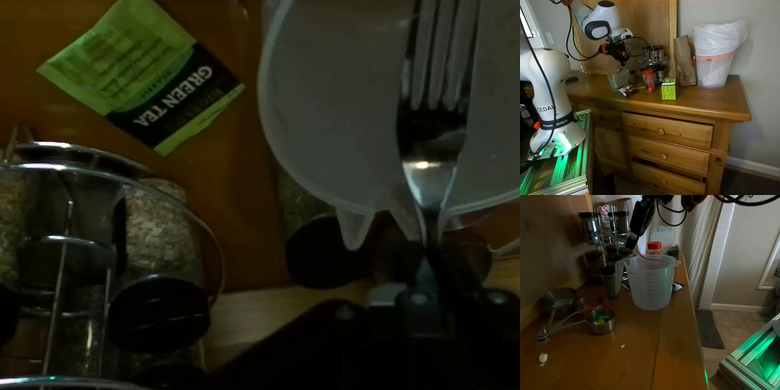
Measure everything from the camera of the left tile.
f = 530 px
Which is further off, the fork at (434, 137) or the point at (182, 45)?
point at (182, 45)

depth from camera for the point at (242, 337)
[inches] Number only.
15.9

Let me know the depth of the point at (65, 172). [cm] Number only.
31.1

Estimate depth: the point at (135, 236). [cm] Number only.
28.0

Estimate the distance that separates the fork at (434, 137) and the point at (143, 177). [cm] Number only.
20.7

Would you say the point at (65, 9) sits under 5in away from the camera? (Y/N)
N

